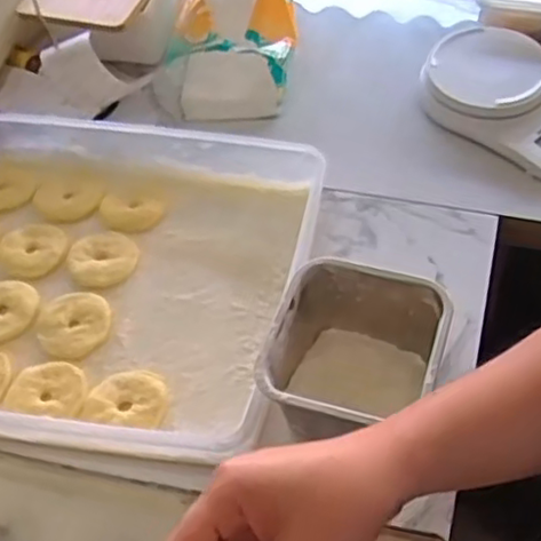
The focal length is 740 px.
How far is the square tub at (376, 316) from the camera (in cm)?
54.1
